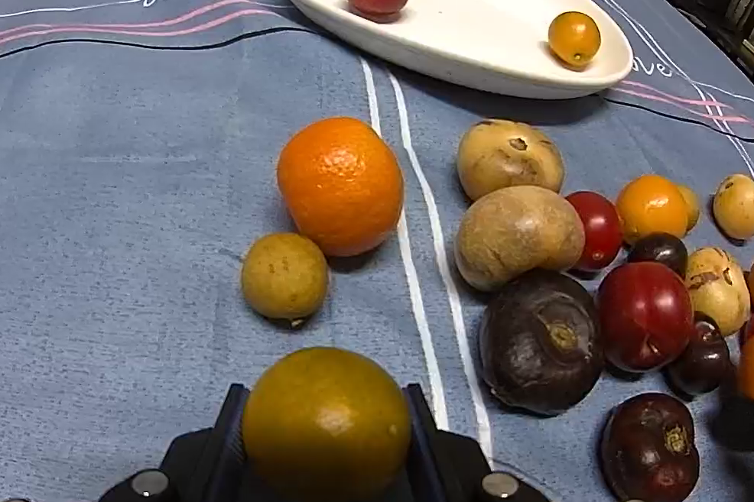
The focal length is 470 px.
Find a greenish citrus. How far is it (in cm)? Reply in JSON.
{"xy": [327, 425], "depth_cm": 8.9}
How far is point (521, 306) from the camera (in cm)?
13.5
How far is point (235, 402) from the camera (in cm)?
10.6
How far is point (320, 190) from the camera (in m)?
0.138
